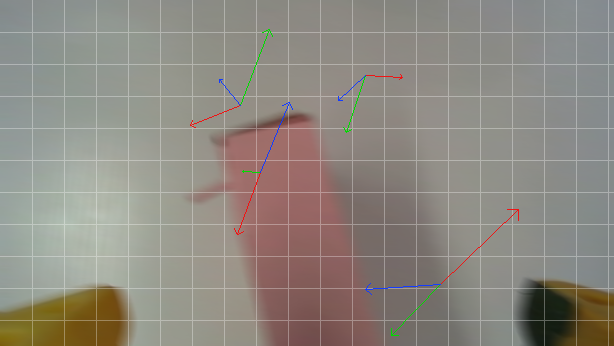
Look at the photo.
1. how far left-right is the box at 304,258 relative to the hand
Estimate: 0.9 cm left.
